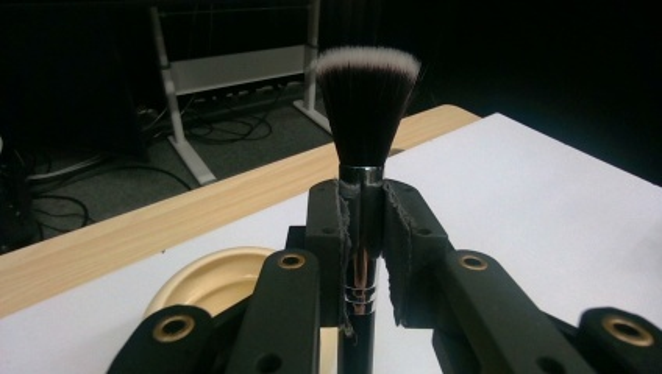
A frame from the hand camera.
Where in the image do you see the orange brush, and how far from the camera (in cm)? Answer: No orange brush in this image
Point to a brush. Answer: (367, 117)
